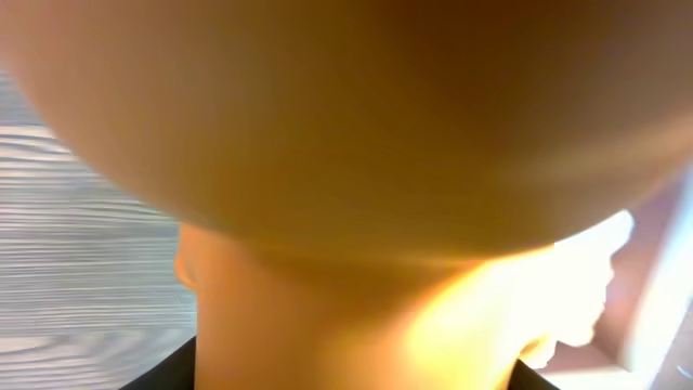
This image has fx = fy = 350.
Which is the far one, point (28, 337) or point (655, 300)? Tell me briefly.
Point (28, 337), by depth.
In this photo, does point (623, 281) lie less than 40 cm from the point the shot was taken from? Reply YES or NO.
YES
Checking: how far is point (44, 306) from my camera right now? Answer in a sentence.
The camera is 26.5 cm from point (44, 306).
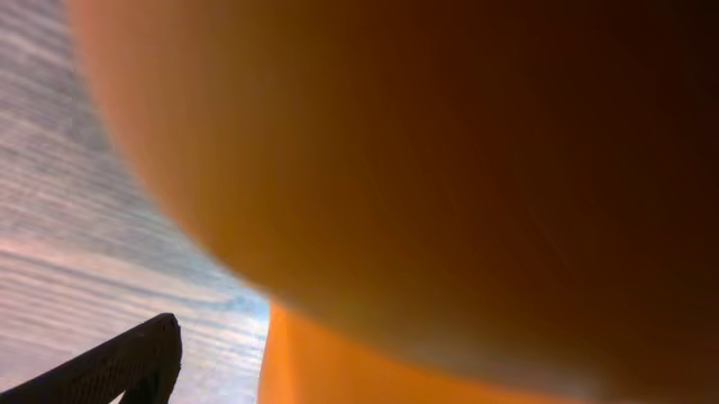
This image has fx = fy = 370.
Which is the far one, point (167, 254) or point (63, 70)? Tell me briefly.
Point (167, 254), by depth.
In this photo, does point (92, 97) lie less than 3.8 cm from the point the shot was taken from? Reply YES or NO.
NO
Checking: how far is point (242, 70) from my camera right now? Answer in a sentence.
The camera is 7.8 cm from point (242, 70).
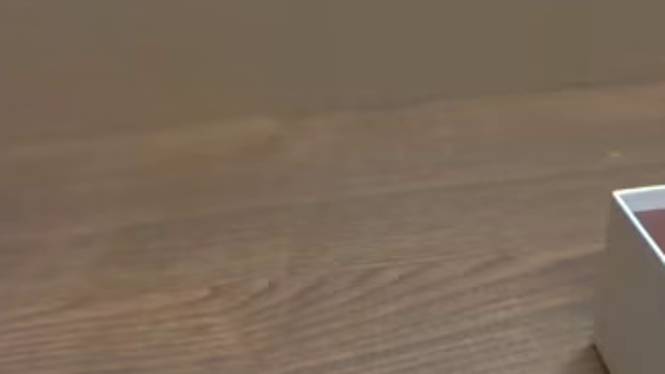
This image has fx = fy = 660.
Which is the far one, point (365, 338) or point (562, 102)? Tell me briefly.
Point (562, 102), by depth.
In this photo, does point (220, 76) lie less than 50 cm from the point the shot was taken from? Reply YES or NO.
NO
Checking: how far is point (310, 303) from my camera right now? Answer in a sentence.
The camera is 38.2 cm from point (310, 303).
